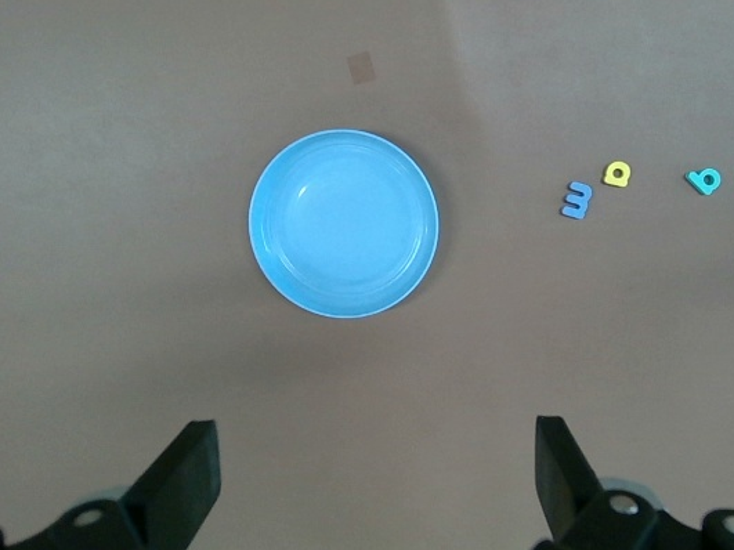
1. The blue plate at x=343, y=206, left or right of the fingertips, and how much? Round it. Write numbers in words.
left by seven centimetres
2. How much farther forward along the gripper's pointing direction is the blue plate at x=343, y=206 than the fingertips? Round it. Write numbers in words.
forty-one centimetres
3. In the camera on the hand, the blue plate at x=343, y=206 is how much up or down from the gripper center line? Round it. Write numbers in words.
up by five centimetres
